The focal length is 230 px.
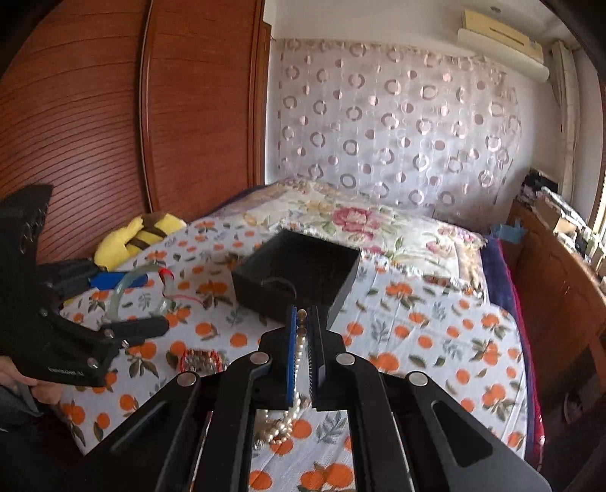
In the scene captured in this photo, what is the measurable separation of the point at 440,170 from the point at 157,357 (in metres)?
2.153

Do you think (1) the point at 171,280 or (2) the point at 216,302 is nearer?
(1) the point at 171,280

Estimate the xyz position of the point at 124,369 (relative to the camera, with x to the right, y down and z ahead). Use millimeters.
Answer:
(-210, 134, 190)

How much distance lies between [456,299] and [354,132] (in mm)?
1922

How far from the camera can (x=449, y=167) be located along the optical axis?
159.7 cm

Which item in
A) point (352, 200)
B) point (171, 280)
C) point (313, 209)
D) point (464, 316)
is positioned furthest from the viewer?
point (352, 200)

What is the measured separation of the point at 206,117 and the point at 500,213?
91.39 inches

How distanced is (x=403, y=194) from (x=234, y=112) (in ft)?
5.129

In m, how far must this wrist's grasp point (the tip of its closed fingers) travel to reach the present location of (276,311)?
0.143

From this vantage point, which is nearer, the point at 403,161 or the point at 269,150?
the point at 403,161

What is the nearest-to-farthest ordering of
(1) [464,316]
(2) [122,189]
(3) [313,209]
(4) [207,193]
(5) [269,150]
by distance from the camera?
(1) [464,316], (2) [122,189], (4) [207,193], (3) [313,209], (5) [269,150]

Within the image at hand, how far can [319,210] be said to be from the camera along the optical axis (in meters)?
1.234

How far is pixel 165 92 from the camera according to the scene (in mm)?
644

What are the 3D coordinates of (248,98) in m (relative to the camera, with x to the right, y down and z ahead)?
(-0.306, -0.899, 1.099)

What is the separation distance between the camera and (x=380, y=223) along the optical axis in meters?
1.146

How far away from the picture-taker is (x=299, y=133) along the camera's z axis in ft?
6.697

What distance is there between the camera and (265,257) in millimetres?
327

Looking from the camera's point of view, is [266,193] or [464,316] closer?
[464,316]

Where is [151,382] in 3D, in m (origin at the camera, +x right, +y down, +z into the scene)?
(-0.164, 0.139, 0.187)

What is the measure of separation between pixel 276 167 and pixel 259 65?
1305mm

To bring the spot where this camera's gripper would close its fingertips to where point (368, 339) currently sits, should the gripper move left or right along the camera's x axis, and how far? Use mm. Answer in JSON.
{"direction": "right", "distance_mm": 79}

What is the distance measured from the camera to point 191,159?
932 mm

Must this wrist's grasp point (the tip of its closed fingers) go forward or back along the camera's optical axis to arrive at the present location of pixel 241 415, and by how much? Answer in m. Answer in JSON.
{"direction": "back", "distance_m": 0.076}

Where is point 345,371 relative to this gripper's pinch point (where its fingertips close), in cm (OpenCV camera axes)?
(1.4, 0.4, -5.6)

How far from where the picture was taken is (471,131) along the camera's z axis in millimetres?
1337

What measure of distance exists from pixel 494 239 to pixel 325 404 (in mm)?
1517

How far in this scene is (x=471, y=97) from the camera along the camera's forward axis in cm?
118.2
